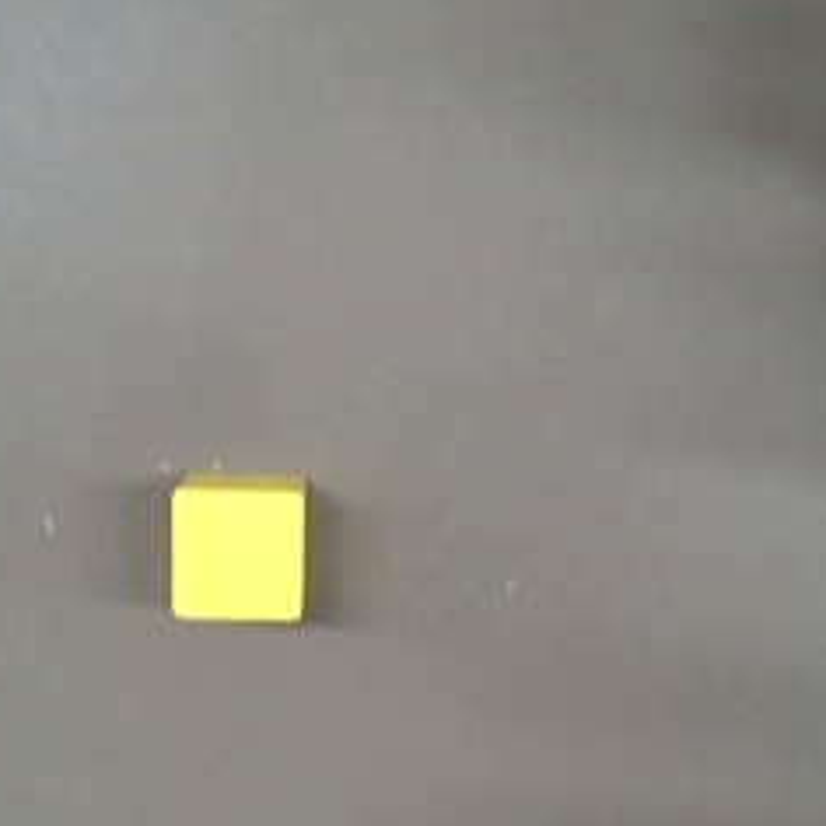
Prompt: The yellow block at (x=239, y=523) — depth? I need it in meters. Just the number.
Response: 0.51

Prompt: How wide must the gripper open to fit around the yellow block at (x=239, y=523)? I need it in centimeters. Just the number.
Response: 5

